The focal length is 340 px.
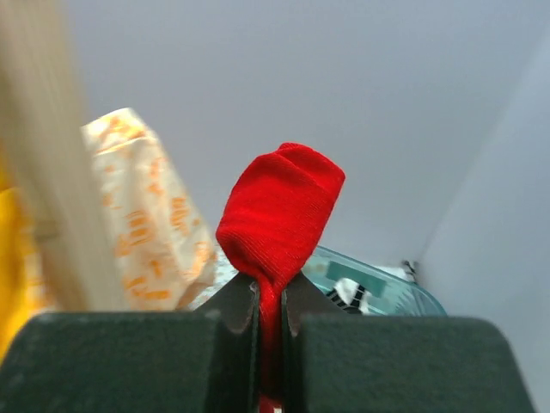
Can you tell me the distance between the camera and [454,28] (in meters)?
0.527

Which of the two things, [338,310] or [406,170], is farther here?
[406,170]

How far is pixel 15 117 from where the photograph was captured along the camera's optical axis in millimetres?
129

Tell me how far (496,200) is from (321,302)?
24.77 inches

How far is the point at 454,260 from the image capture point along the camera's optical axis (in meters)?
0.692

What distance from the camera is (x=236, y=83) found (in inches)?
23.21

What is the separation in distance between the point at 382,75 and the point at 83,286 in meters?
0.558

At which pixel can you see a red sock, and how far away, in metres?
(279, 215), 0.104 metres

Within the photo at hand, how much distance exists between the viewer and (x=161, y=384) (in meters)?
0.030

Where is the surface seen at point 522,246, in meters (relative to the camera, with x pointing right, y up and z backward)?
(0.383, -0.056, -0.518)

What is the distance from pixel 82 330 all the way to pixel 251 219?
0.235 feet

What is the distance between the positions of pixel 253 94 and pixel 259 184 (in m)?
0.532

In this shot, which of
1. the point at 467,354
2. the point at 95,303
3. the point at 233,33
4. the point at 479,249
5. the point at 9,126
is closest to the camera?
the point at 467,354

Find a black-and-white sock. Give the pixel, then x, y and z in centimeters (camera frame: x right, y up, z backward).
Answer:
(349,294), at (15.4, -17.6, -70.3)

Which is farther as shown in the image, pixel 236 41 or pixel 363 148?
pixel 363 148

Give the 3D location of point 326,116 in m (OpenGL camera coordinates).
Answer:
(0.095, 0.173, -0.623)

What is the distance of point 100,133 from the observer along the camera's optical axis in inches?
10.37

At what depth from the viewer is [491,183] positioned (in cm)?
60.4

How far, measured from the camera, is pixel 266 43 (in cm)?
55.0
